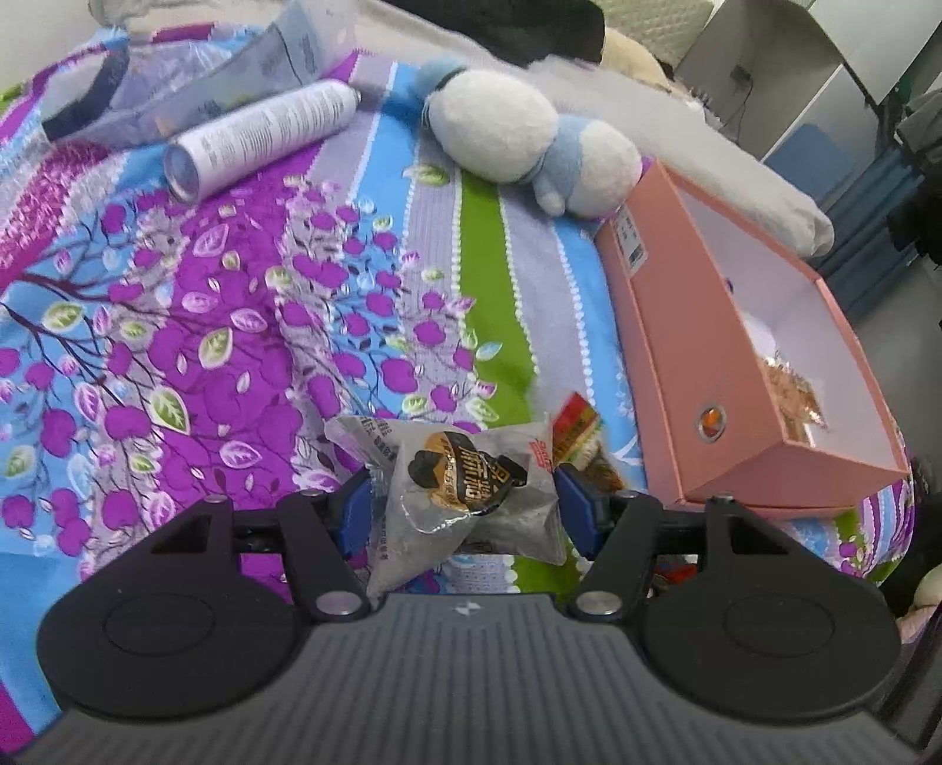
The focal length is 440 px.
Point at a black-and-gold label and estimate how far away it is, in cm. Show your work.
Pixel: (465, 483)
Edge pixels: (418, 451), (505, 498)
Span in the image = sqrt((505 - 418)**2 + (498 - 451)**2) = 99 px
Real span ~ 3.2 cm
Depth = focal length * real span / span in the image = 440 * 3.2 / 99 = 14.2 cm
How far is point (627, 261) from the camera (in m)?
0.391
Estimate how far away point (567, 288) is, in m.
0.380
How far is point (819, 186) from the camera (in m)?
1.289
